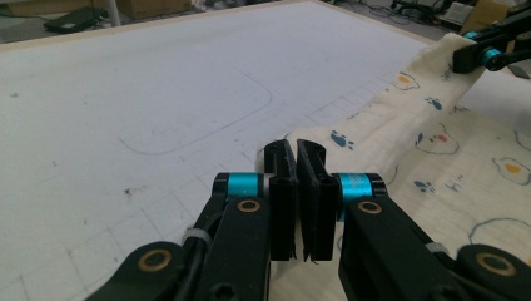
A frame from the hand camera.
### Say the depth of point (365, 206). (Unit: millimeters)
73 mm

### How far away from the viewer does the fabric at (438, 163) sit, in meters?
0.225 m

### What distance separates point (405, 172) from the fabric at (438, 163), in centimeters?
3.8 cm

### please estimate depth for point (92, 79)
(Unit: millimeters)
259 mm

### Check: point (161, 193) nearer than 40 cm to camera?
yes

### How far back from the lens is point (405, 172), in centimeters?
21.3 cm

